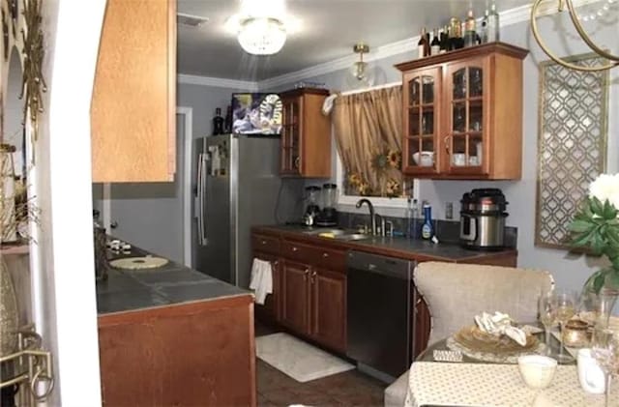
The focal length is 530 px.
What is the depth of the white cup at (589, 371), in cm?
139.6
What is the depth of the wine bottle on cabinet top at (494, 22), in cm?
335.4
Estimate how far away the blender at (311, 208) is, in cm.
508.6
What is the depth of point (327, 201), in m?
4.945
